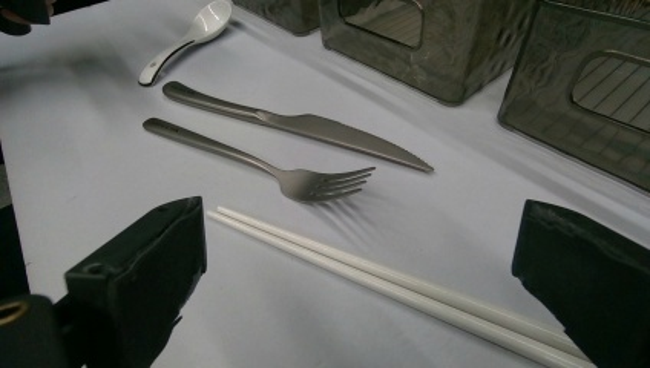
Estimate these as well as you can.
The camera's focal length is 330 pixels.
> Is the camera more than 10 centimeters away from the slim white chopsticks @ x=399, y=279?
yes
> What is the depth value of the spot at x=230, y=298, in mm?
155 millimeters
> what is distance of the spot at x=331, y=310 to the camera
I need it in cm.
14.6 centimeters
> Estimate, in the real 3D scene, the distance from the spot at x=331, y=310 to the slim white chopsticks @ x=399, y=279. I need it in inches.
1.3 inches
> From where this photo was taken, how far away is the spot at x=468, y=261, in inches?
6.1 inches
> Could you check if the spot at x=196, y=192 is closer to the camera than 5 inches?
no
